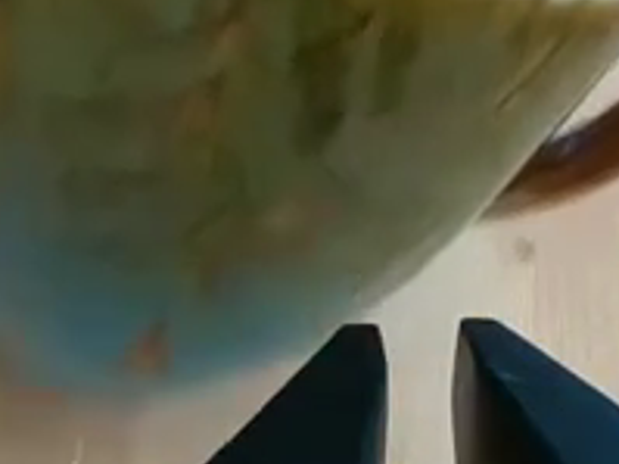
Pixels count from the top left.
1. What's the distance from my viewpoint to pixel (530, 88)? No need to be exact.
4in
2. Say how far pixel (415, 241) is from pixel (530, 88). No need to be exact.
1in
3. Identify whichever of pixel (57, 384) and pixel (362, 421) lies farther from the camera.
Pixel (57, 384)
